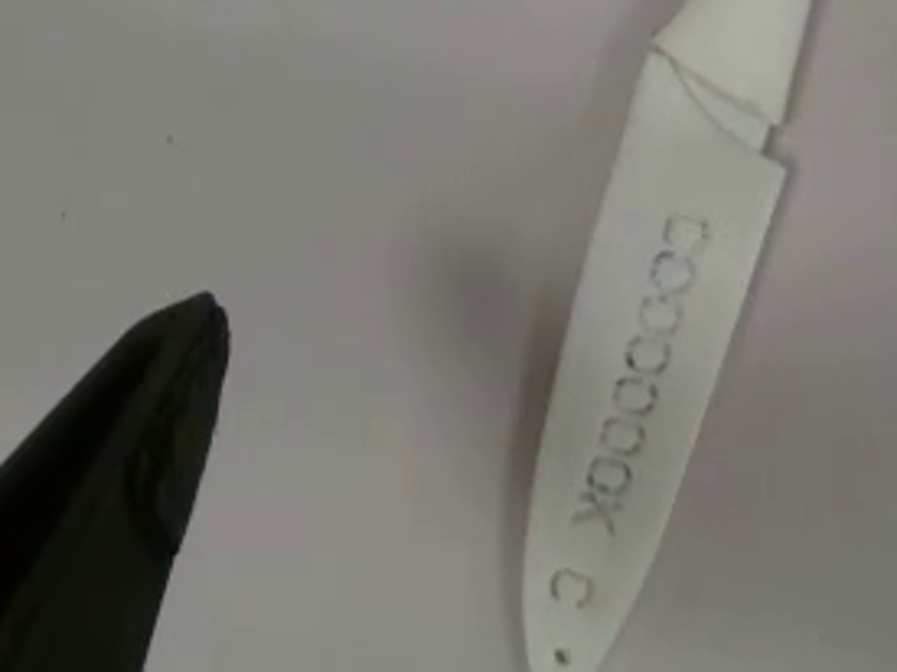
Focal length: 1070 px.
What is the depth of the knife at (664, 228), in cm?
15.9
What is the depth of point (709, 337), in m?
0.161
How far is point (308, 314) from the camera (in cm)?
18.0
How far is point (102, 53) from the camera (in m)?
0.173
